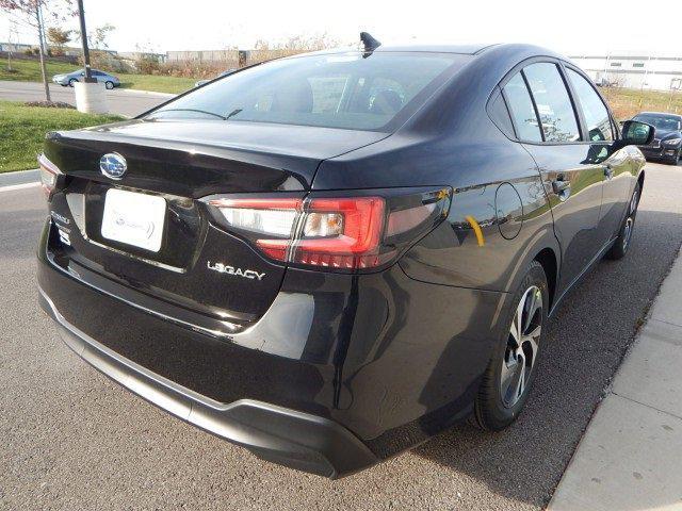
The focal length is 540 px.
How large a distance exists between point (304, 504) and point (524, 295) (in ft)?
3.91

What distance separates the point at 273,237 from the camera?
1472 mm

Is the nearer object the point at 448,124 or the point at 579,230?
the point at 448,124

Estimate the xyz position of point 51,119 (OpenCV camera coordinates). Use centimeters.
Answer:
(-604, -284, 1118)

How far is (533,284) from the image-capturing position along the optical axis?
229 cm

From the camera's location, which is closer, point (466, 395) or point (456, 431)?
point (466, 395)

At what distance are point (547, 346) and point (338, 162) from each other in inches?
88.8

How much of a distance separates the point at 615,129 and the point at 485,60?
2043mm

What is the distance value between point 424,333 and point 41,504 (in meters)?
1.49

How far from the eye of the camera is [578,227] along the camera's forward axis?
112 inches

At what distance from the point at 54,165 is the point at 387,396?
1.57 m

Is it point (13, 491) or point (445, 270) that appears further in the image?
point (13, 491)

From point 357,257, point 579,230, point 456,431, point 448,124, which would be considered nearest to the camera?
point 357,257

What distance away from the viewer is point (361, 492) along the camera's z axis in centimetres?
200

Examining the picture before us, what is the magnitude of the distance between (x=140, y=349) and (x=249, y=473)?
679mm

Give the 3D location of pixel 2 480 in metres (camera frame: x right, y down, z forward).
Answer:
(-1.27, 0.84, 2.00)

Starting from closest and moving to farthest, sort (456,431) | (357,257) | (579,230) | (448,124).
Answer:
(357,257)
(448,124)
(456,431)
(579,230)

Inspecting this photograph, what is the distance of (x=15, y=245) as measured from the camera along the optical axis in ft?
15.5

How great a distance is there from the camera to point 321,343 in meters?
1.44

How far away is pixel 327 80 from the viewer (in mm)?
2471

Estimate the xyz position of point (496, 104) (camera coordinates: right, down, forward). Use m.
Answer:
(0.63, -0.62, 2.19)

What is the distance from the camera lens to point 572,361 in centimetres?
301

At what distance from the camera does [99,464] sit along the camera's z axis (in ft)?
6.89
